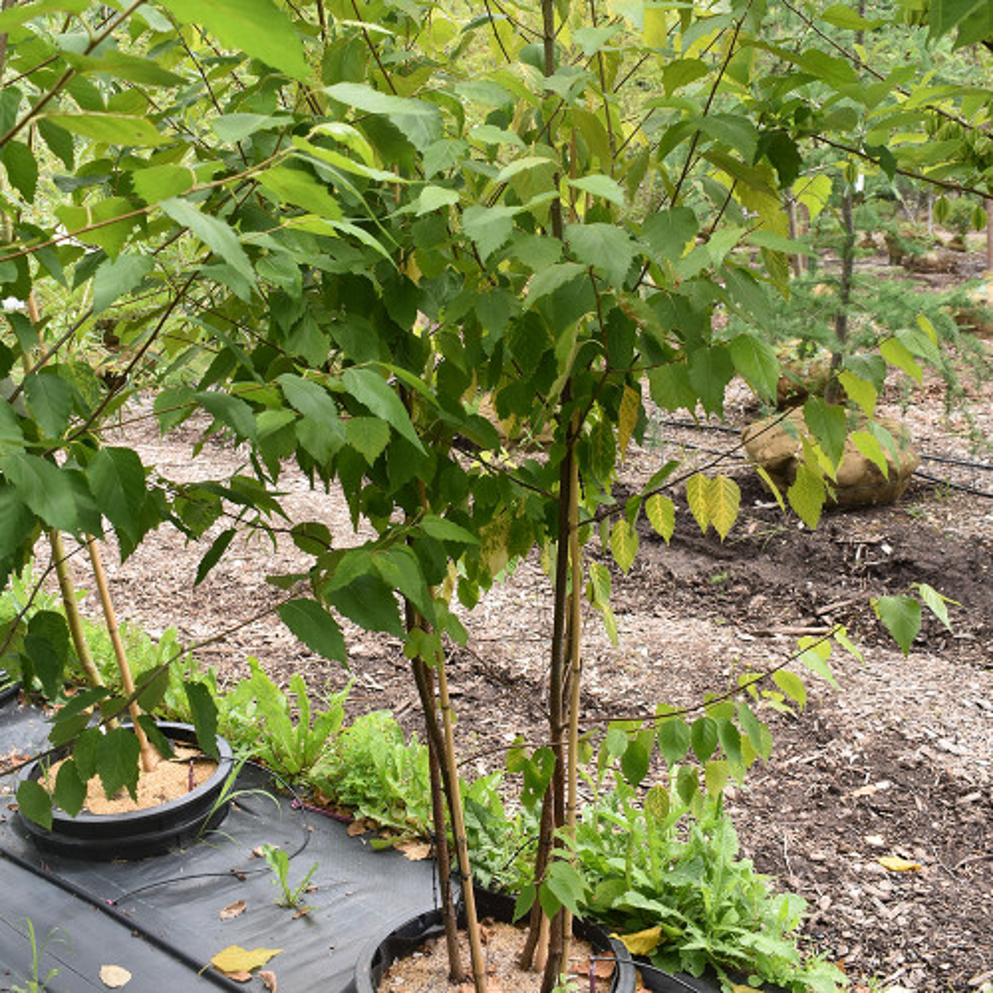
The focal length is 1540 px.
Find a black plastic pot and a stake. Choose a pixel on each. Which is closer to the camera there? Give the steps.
Black plastic pot: at (140, 823), depth: about 314.7 cm
Stake: at (574, 686), depth: about 229.2 cm
Comparison: 229.2 < 314.7
Answer: stake
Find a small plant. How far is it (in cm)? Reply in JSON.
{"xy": [279, 727], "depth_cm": 348.6}
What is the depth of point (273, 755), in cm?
350.6
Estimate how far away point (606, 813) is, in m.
3.133
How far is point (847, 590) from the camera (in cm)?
458.4
